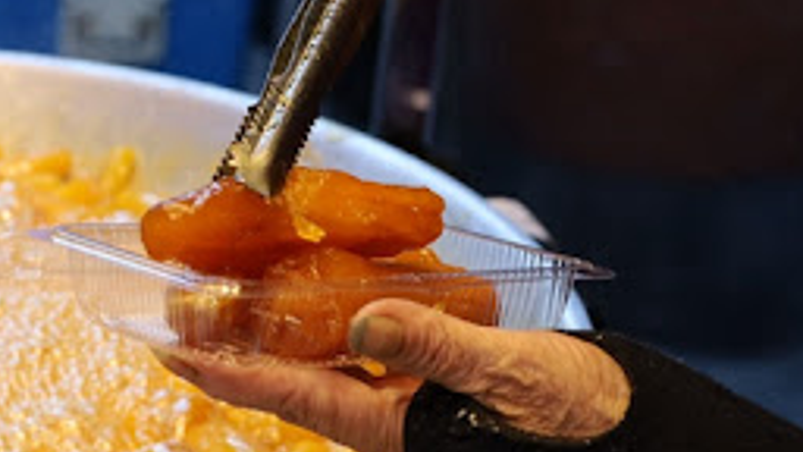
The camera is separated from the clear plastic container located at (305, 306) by 1.03 meters.
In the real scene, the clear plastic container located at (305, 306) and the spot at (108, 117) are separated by 0.43 meters, point to point.
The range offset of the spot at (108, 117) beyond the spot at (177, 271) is 0.40 meters.
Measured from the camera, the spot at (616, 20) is 2.13 meters away.
